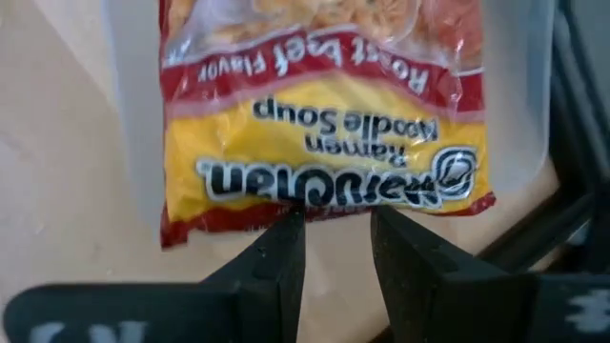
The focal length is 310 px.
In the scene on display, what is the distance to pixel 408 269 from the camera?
7.2cm

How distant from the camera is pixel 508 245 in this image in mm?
234

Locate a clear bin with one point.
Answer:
[133, 113]

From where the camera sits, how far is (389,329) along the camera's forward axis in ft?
0.723

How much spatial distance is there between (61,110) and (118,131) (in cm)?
2.8

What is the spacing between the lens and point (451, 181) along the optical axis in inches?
4.87

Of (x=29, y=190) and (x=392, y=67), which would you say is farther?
(x=29, y=190)

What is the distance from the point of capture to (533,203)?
0.244 metres

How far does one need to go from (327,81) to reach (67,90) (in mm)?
134

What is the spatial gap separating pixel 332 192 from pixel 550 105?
20.8cm

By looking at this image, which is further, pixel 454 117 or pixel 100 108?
pixel 100 108

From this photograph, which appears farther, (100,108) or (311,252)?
(311,252)

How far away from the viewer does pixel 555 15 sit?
197mm

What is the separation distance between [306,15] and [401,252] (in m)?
0.092

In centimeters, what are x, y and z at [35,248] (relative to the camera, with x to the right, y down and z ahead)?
(-13.9, 3.9, 15.8)

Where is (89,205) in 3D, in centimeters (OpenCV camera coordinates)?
(-11.4, 1.8, 16.2)

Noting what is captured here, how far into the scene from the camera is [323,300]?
0.680ft

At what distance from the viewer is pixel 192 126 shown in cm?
10.5
